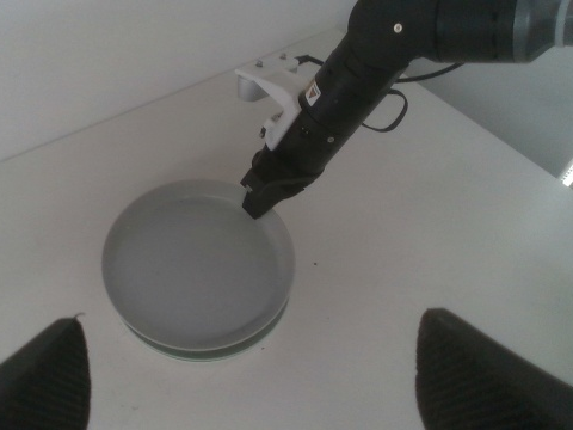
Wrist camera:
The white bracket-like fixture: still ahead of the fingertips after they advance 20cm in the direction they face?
Yes.

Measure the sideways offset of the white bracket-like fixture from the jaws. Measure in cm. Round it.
3cm to the right.

